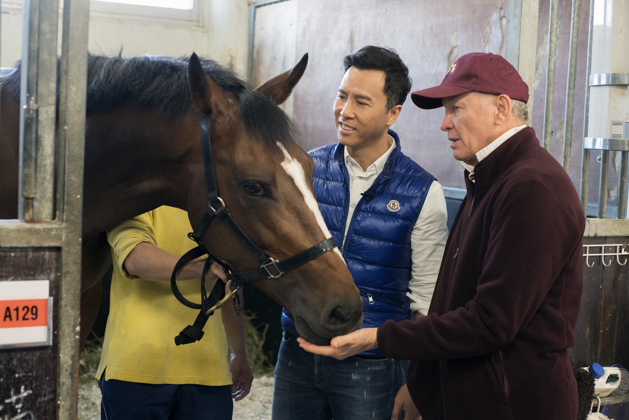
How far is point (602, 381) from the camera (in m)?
1.73
